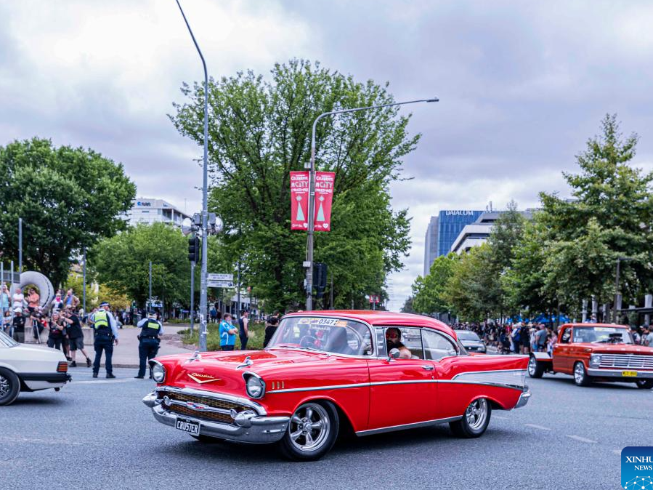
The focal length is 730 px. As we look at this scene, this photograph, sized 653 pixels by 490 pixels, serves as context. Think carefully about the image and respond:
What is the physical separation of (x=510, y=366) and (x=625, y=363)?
10358 mm

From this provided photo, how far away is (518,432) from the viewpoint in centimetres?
1007

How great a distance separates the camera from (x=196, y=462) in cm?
735

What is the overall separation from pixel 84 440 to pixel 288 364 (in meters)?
2.84

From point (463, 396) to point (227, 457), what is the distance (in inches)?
125

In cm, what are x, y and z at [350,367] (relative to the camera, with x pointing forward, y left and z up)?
(786, -26, -132)

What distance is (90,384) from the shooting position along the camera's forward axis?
15.1 metres

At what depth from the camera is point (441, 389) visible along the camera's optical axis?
8.87 meters

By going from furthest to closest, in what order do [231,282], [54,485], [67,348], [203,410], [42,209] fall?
[42,209]
[231,282]
[67,348]
[203,410]
[54,485]

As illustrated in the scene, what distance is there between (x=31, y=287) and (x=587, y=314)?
120 ft

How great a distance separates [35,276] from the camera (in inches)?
1277

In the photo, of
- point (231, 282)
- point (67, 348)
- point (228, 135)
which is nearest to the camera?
point (67, 348)

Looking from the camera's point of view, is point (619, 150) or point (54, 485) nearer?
point (54, 485)

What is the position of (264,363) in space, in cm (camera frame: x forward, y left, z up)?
(752, 64, -122)

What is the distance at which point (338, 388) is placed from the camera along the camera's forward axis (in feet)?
25.1

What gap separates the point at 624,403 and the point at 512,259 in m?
27.6

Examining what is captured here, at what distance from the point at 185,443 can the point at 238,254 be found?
2587 cm

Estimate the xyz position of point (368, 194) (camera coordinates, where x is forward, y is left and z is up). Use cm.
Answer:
(3342, -193, 232)

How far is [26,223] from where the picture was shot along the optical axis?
149ft

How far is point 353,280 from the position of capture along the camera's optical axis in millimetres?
35171

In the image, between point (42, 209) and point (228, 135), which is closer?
point (228, 135)

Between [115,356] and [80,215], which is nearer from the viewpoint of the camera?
[115,356]

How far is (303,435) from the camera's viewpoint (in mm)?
7589
